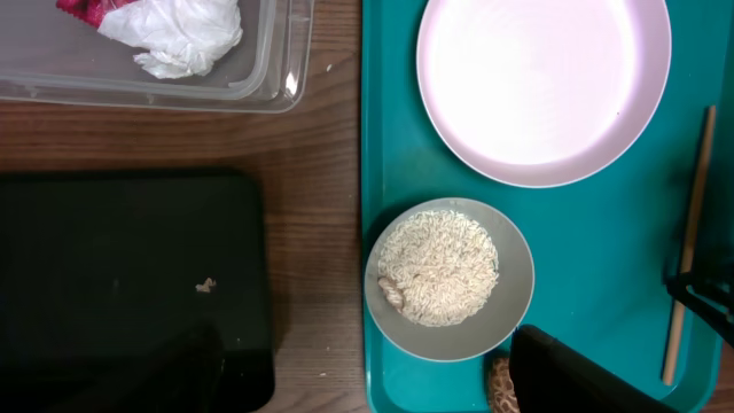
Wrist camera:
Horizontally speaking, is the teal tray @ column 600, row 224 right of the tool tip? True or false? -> True.
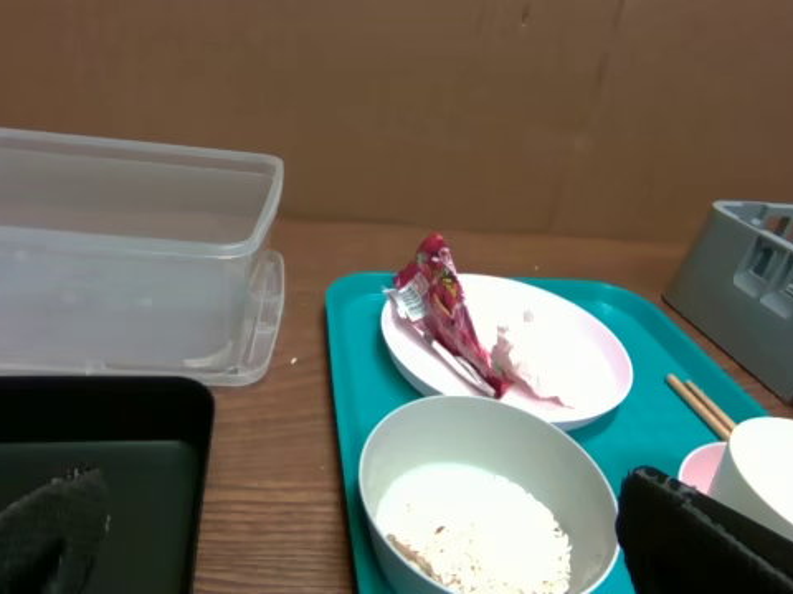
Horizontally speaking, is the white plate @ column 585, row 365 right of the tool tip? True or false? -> True.
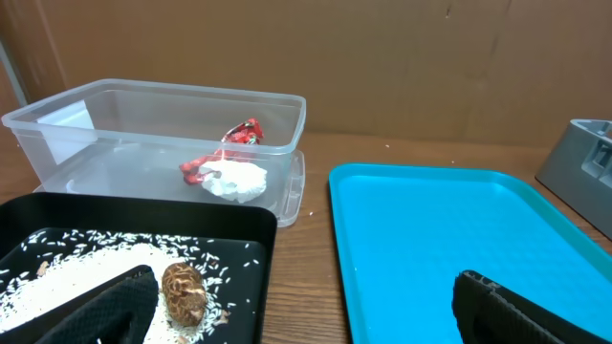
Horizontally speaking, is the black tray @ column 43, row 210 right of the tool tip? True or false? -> False.
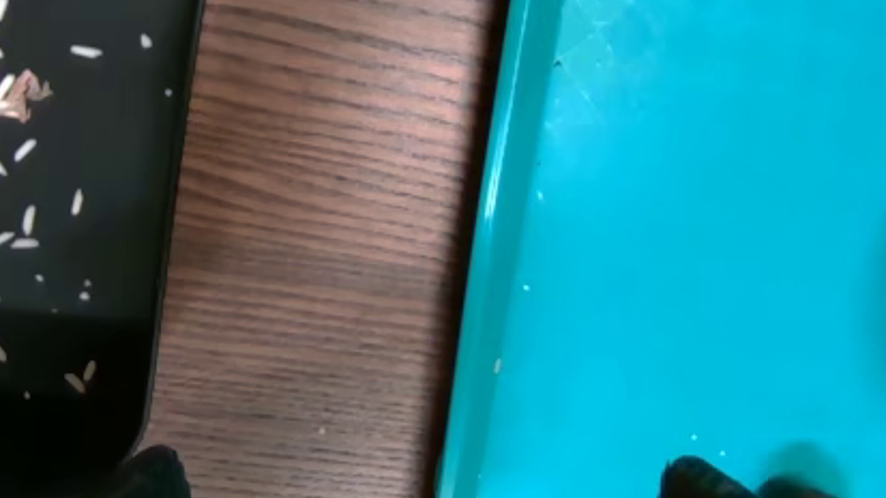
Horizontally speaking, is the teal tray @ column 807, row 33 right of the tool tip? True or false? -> True.
